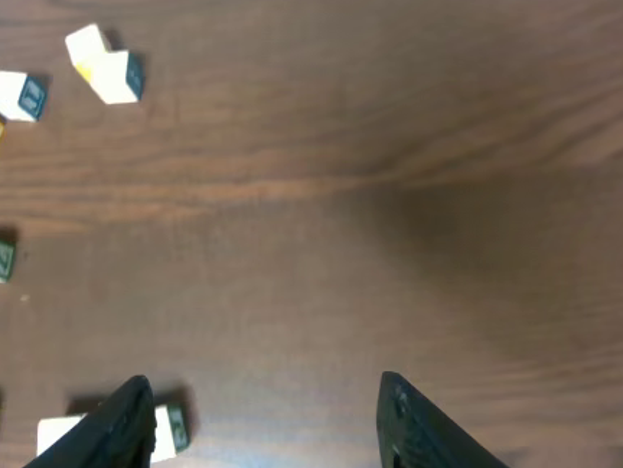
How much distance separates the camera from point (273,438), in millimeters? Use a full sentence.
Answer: From the lens, point (273,438) is about 310 mm away.
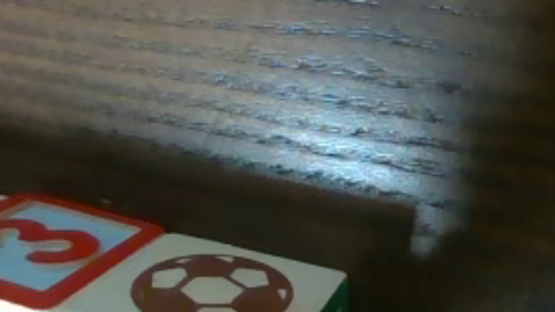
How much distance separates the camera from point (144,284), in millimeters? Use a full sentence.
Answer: From the lens, point (144,284) is about 92 mm away.
